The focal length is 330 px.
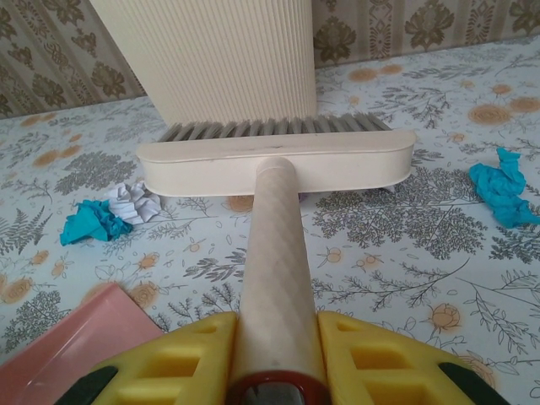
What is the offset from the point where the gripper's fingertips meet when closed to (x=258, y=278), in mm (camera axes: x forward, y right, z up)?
(3, -5, 13)

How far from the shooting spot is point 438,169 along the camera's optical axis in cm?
32.4

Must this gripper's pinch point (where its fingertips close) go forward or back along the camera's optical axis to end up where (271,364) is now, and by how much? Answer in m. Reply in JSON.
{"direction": "back", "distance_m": 0.023}

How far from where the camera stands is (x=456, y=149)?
33.6cm

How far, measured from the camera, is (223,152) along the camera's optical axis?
0.564 ft

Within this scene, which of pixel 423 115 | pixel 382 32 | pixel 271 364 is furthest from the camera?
pixel 382 32

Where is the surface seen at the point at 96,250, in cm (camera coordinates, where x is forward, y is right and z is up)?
(34.9, -18.8, -5.1)

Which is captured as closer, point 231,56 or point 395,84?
point 231,56

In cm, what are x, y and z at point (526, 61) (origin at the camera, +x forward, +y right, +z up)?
(41.5, 32.3, 18.0)

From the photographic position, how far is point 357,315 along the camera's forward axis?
0.244m

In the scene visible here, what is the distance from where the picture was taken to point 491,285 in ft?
0.779

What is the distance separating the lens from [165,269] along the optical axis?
0.312 metres

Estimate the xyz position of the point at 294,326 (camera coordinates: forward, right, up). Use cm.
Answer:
(8.0, 0.5, -3.0)

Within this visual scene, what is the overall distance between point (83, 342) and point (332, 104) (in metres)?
0.385

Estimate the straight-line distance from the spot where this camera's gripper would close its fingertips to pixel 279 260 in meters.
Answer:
0.020

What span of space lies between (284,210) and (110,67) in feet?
2.032

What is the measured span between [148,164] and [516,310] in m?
0.255

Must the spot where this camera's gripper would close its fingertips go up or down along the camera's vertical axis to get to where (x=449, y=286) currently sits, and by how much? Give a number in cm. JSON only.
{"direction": "down", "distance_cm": 2.7}

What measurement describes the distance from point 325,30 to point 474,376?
0.548 m

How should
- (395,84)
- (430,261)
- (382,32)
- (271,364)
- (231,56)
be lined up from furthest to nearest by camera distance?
(382,32) → (395,84) → (231,56) → (430,261) → (271,364)

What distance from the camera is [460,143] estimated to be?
34.2cm

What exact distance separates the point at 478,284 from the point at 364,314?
0.086 m

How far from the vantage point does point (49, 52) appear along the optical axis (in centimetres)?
59.5

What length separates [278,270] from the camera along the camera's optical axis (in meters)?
0.097

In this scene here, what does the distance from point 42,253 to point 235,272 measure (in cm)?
23.6

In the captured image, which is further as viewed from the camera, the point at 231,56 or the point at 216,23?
the point at 231,56

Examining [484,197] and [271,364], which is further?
[484,197]
